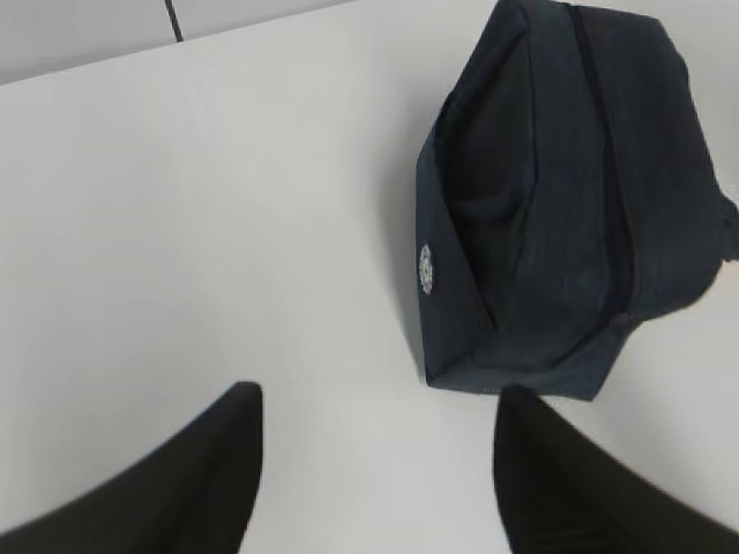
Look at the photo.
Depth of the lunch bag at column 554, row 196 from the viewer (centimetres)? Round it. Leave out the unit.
28
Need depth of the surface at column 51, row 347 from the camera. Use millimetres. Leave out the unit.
429
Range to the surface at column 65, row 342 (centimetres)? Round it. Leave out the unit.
43
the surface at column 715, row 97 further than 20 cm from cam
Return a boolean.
true
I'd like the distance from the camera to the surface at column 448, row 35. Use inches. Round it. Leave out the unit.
23
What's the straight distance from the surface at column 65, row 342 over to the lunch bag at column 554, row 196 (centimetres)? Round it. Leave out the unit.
37
